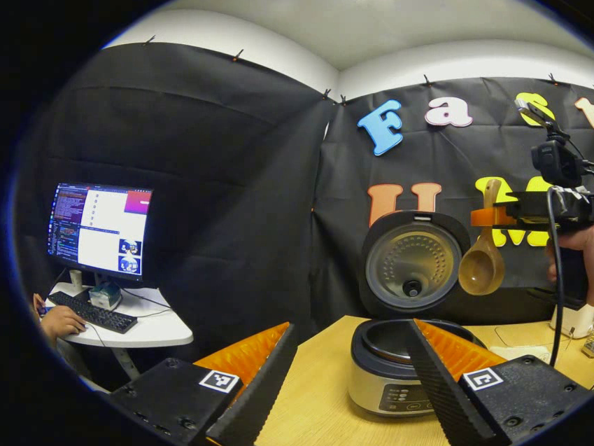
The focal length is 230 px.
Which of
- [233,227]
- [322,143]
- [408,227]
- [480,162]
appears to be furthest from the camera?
[322,143]

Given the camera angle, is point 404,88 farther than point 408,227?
Yes

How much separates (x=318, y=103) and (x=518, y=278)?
4.544ft

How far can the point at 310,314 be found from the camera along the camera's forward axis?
994 mm

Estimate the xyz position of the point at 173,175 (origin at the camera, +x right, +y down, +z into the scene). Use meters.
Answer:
(-0.479, -0.200, 0.726)

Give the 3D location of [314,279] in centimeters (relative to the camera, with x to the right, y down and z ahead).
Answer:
(7.5, 29.6, 100.6)

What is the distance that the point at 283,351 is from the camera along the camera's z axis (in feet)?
0.362

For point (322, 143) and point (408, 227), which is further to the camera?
point (322, 143)

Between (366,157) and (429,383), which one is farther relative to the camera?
(366,157)

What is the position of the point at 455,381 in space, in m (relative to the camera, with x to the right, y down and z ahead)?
(0.057, 0.074, 0.049)

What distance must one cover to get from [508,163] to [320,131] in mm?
973

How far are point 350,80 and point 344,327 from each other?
2.255m

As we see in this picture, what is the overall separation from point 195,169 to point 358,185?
720mm

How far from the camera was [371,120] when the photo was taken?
1017 mm

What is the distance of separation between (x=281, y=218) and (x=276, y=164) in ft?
0.926

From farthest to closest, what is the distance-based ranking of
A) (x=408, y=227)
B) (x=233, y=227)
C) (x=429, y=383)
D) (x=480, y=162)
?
(x=233, y=227), (x=480, y=162), (x=408, y=227), (x=429, y=383)

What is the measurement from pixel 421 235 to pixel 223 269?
75.3cm

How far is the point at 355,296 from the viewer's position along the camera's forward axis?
0.864 meters

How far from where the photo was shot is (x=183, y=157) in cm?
73.8

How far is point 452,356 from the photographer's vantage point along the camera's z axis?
7.0 centimetres

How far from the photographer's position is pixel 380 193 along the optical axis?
899 mm

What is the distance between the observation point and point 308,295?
3.306 feet

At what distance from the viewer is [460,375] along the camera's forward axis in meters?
0.053
